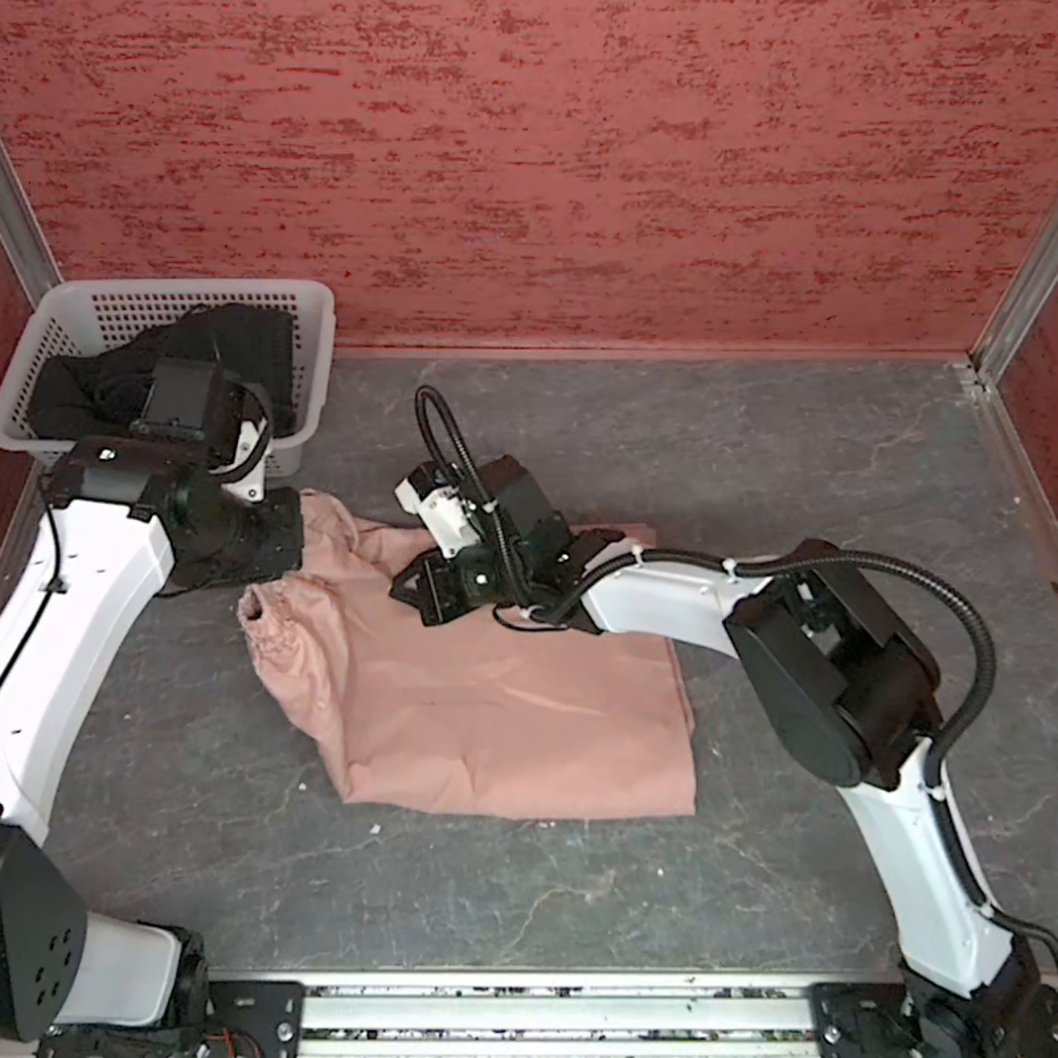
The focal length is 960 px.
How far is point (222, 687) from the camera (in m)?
0.947
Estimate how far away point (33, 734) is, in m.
0.447
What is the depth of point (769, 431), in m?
1.166
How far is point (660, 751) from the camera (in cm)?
87.4
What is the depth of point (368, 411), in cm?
118.7
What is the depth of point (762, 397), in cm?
119.9
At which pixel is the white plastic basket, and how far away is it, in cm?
(74, 319), 116.5 cm
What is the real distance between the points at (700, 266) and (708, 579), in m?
0.606
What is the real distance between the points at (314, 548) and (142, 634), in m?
0.260
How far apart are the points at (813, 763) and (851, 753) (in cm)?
4.2
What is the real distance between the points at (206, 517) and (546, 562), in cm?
31.3
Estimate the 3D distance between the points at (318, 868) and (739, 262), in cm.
80.7
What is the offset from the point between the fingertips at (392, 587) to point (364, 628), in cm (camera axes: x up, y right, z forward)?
-3.7, -2.5, -2.2
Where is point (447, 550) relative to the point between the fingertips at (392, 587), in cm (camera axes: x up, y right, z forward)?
4.6, 6.0, -7.9
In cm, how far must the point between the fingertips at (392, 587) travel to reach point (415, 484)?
12.2
